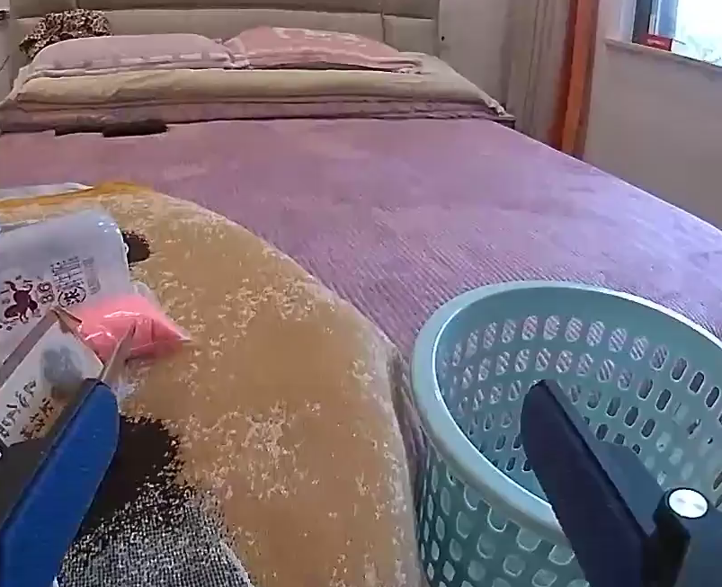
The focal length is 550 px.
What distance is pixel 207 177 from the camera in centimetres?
110.2

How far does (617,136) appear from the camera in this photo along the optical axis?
2.13 meters

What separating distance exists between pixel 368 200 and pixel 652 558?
3.339 feet

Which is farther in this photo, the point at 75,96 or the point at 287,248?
the point at 75,96

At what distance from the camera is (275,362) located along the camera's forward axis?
0.927ft

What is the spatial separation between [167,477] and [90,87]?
1.56m

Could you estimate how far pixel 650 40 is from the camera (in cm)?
191.1

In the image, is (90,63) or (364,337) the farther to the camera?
(90,63)

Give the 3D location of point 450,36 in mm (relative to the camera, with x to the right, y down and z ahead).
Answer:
(462, -1275, 2545)

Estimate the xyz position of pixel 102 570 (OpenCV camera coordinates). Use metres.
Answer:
(-0.091, 0.103, 0.168)

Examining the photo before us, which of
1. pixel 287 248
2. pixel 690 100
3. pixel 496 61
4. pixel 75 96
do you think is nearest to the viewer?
pixel 287 248

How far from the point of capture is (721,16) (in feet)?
5.30

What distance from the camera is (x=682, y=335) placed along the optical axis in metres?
0.40

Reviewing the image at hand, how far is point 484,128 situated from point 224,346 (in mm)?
1707

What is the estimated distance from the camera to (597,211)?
3.789 ft

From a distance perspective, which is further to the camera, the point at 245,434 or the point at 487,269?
the point at 487,269

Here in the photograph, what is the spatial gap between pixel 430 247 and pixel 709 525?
83.5 cm

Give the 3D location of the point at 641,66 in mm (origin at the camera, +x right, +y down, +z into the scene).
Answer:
(1167, -894, 1926)

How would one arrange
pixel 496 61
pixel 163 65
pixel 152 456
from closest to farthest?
pixel 152 456
pixel 163 65
pixel 496 61

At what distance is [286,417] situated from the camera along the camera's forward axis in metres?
0.25

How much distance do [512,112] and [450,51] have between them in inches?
17.32

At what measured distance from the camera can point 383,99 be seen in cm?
177.0

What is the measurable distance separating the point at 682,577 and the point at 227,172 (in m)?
1.19
